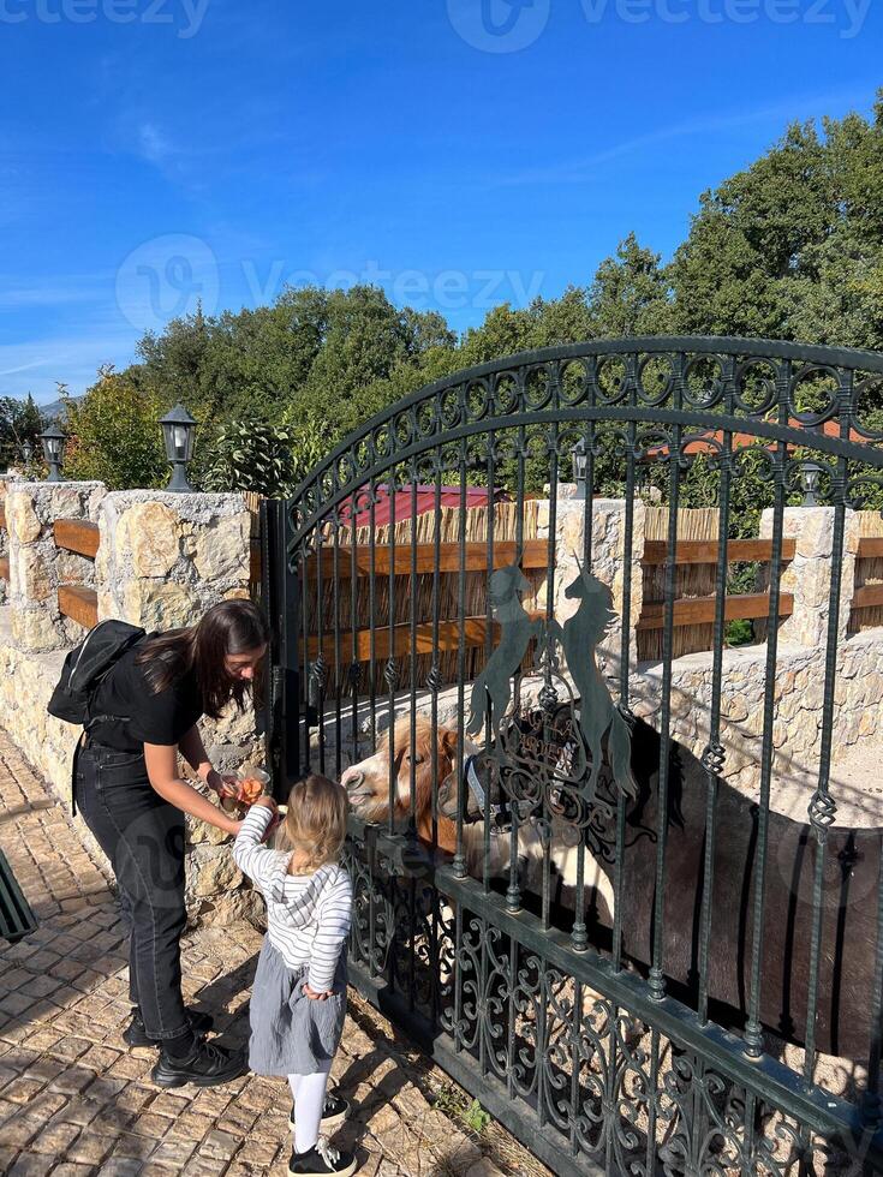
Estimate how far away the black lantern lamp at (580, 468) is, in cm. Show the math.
Endpoints: (581, 438), (584, 499)
True span ≈ 31.0 cm
Apparent span = √((584 - 581)² + (499 - 438)²) = 61 px
Focal length ≈ 810 px
Distance from the camera = focal length · true span / apparent span = 810 · 31.0 / 61 = 411.6 cm
